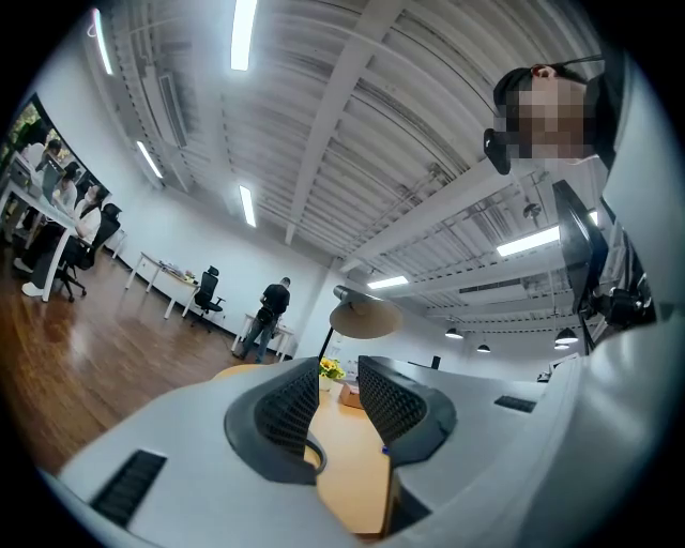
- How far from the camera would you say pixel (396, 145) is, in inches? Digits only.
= 57.2
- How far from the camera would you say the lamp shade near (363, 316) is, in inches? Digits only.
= 13.1
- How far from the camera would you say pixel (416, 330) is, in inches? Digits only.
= 203.2
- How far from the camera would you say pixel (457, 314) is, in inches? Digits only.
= 165.8
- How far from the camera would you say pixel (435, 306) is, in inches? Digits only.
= 199.0
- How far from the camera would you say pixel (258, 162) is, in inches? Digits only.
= 88.1
